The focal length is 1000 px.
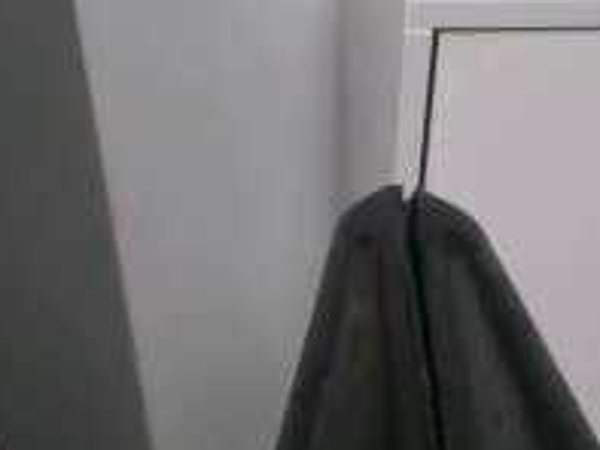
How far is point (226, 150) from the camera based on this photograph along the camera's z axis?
0.667 m

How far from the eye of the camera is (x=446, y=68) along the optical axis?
0.299 metres

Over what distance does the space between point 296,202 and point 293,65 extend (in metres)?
0.113

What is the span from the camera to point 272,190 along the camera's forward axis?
69.0 cm

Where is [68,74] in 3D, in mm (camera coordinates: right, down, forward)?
(-131, -84, 571)

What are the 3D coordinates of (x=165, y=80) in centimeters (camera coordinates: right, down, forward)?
(-8.3, -8.9, 62.9)

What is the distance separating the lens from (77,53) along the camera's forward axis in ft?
1.939

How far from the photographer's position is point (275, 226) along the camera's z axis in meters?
0.713

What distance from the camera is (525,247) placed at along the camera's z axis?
0.353 metres

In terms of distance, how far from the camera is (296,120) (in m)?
0.649

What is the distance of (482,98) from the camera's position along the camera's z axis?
0.307 metres

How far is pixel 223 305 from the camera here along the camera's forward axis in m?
0.773

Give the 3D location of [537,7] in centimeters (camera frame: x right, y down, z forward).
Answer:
(6.8, -6.2, 28.5)
